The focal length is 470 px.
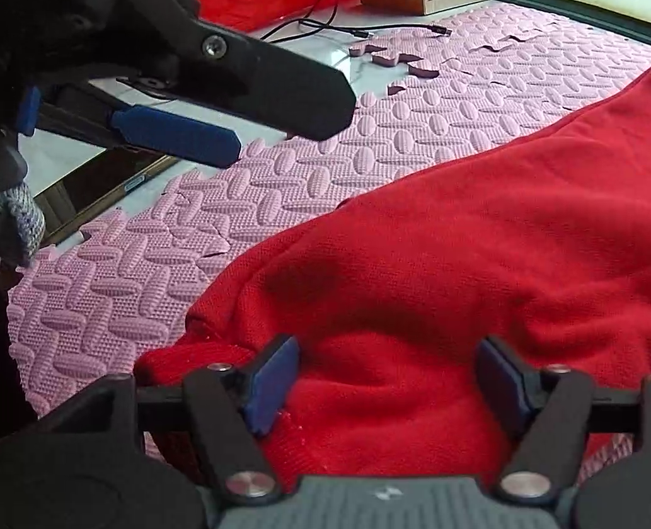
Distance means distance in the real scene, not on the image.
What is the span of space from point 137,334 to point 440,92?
311mm

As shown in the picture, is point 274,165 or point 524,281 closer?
point 524,281

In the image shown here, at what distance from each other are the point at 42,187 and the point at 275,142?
0.740 feet

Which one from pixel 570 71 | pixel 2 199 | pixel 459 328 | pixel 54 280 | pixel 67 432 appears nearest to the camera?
pixel 67 432

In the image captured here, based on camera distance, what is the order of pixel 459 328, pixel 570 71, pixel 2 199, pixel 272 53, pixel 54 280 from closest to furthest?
1. pixel 272 53
2. pixel 2 199
3. pixel 459 328
4. pixel 54 280
5. pixel 570 71

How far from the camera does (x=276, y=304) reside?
0.176 m

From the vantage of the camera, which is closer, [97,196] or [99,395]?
[99,395]

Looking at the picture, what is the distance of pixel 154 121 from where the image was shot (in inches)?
7.40

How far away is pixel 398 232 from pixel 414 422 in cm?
7.6

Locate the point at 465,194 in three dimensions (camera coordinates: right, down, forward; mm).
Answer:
(64, -32, 207)

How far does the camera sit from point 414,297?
163 mm

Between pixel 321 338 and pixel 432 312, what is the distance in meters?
0.040

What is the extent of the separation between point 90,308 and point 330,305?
14.8cm

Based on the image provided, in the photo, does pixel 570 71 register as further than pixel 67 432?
Yes

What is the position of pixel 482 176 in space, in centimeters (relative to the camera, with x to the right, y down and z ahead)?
(7.6, -4.3, 21.7)

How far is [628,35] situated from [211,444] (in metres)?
0.691

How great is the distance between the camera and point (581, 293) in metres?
0.159

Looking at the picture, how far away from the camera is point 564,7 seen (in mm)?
569

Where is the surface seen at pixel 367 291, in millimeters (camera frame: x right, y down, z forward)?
(15, 10, 166)

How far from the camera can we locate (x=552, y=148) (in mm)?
240

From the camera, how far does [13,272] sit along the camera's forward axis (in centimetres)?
27.1

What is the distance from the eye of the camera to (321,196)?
28.5 centimetres

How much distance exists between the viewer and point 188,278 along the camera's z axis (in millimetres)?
244
